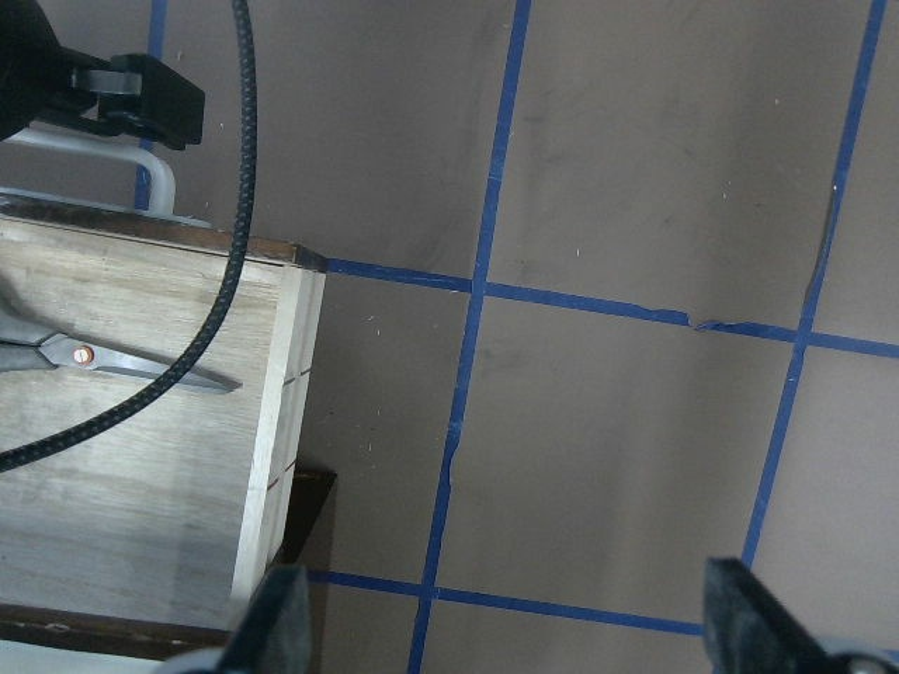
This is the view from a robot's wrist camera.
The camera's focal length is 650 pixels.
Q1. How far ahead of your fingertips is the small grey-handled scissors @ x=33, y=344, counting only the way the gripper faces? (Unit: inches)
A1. 7.5 inches

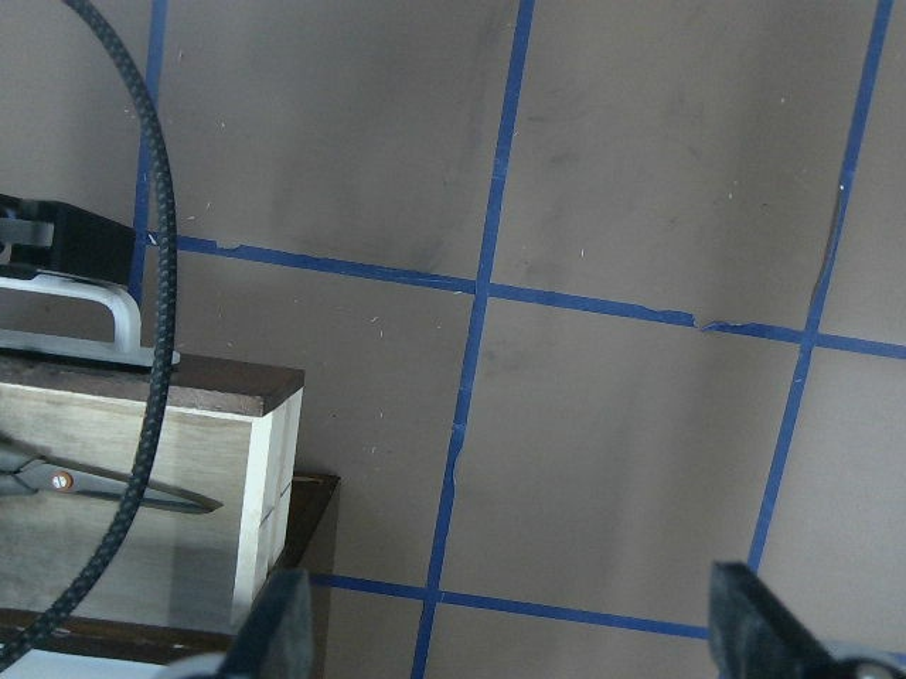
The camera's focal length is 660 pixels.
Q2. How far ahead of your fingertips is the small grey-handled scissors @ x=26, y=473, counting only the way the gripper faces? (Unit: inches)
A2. 6.8 inches

